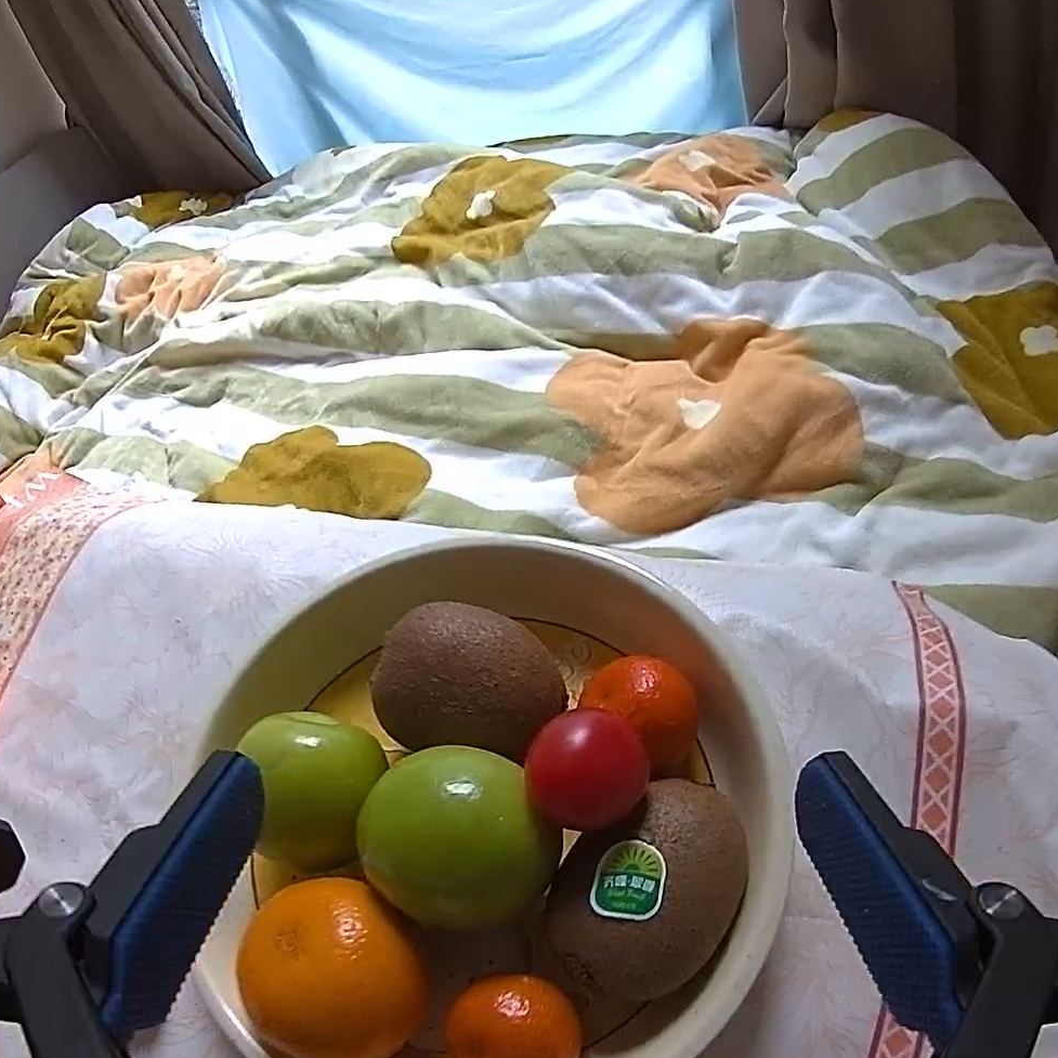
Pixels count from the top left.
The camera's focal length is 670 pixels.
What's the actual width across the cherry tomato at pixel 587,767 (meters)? 0.031 m.
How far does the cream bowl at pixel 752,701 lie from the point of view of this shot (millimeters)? 180 mm.
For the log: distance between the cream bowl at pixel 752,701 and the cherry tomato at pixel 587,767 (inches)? 2.2 in.
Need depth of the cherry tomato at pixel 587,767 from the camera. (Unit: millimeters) 156 mm.
